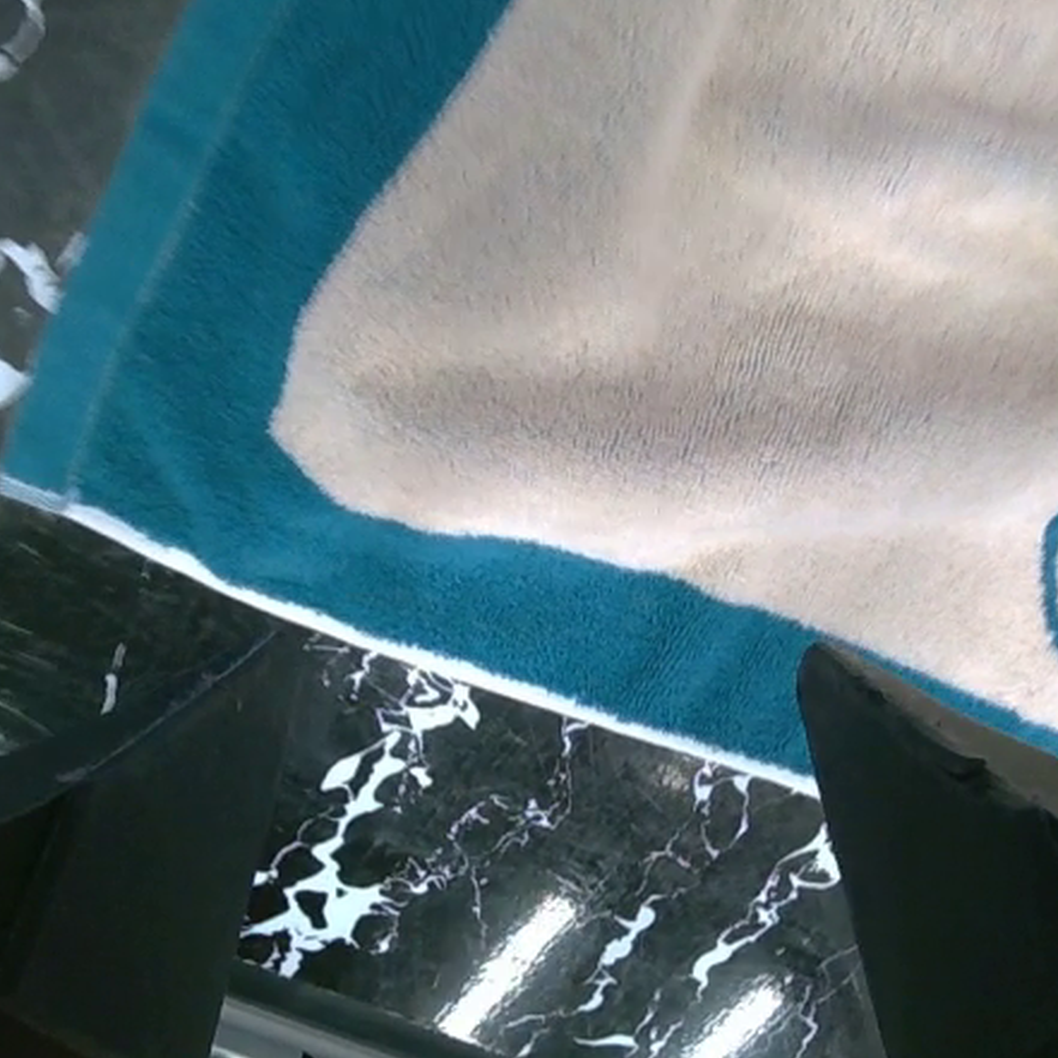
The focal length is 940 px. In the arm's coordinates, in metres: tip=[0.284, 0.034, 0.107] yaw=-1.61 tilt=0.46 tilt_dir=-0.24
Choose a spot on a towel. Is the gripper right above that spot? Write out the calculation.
Towel: at (586, 332)
Where the gripper would land: (515, 468)
Gap right in the picture ≈ 0.018 m
Gap up in the picture ≈ 0.034 m
Picture right, in the arm's axes = (cos(yaw), sin(yaw)) = (cos(-1.61), sin(-1.61)) = (-0.039, -0.999)
Picture up, in the arm's axes = (-sin(yaw), cos(yaw)) = (0.999, -0.039)
Move = gap right × picture right + gap up × picture up = 0.018 × (-0.039, -0.999) + 0.034 × (0.999, -0.039) = (0.033, -0.019) m
Goal = tip + move = (0.284, 0.034) + (0.033, -0.019) = (0.317, 0.015) m
Distance to move = √(0.033² + (-0.019)²) = 0.038 m
Lined up (within 0.02 m)? 0.038 ≥ 0.02, so no
